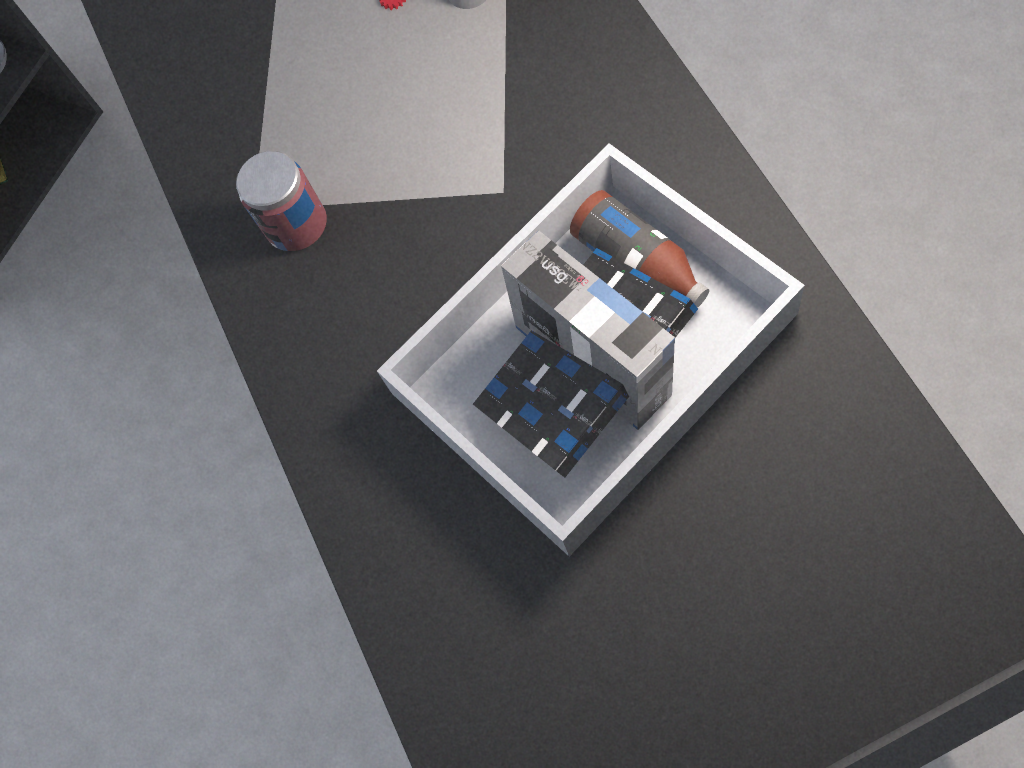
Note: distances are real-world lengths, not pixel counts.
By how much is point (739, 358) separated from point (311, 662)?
4.212 feet

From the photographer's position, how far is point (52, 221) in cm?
268.7

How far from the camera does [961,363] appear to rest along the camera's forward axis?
2235mm

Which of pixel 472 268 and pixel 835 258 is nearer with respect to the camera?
pixel 472 268

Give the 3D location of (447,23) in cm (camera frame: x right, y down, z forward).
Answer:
(-9.1, -50.7, 156.8)

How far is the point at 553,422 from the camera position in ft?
4.077

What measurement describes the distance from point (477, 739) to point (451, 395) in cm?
40.1

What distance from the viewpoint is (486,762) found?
119.4 centimetres

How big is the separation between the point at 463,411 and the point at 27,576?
144.6cm

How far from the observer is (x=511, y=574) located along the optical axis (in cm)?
126.6

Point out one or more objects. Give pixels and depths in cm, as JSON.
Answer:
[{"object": "box", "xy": [591, 323], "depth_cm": 119.1}]

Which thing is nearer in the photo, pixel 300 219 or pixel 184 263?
pixel 300 219

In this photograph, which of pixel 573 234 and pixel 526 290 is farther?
pixel 573 234

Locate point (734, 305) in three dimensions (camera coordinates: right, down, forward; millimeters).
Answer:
(268, -95, 1345)

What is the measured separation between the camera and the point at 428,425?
4.365 ft

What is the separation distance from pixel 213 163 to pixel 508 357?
0.520 meters

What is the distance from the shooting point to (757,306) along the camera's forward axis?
4.396 ft

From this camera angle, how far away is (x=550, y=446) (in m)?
1.229
